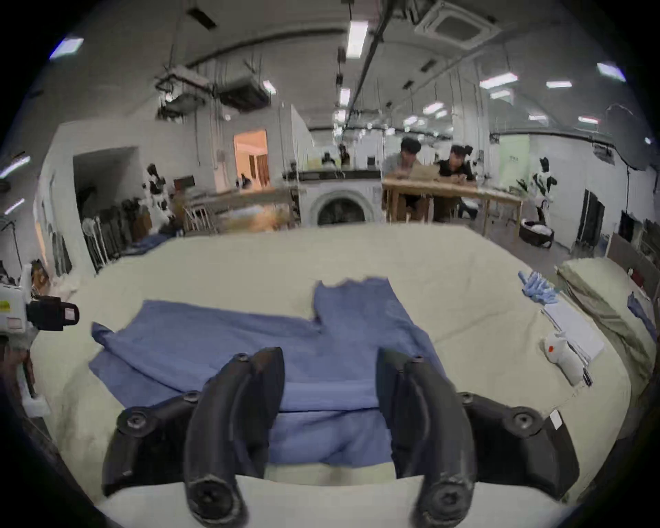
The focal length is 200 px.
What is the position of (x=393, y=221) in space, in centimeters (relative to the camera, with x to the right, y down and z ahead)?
(48.0, -32.0, 141.6)

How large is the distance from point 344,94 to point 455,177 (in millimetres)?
5786

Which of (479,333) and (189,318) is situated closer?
(479,333)

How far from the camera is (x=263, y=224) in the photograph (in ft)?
5.320

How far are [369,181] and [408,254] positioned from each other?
84.5 cm

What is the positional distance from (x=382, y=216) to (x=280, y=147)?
17.673ft

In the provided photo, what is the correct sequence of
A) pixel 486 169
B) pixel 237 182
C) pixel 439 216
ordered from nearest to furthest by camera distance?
pixel 439 216, pixel 237 182, pixel 486 169

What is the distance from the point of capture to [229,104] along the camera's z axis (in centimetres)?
365.7

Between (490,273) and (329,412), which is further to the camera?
(490,273)

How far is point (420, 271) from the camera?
488mm

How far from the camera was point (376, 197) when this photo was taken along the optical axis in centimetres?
129.1

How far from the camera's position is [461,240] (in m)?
0.694

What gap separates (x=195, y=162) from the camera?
176.78 inches

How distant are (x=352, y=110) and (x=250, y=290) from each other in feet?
26.767

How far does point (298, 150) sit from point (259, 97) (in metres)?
2.312

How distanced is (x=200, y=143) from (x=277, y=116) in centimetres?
247.1

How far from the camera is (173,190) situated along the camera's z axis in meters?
3.880

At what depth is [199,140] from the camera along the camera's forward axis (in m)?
4.225

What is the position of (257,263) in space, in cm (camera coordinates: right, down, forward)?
(-22.7, -0.3, 58.4)

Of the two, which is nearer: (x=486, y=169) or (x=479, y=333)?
(x=479, y=333)

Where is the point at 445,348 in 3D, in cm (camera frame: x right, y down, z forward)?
(18.7, 13.7, 26.3)

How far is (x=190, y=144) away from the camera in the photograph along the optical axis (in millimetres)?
4190

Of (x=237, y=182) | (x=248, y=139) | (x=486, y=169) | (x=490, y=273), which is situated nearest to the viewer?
(x=490, y=273)
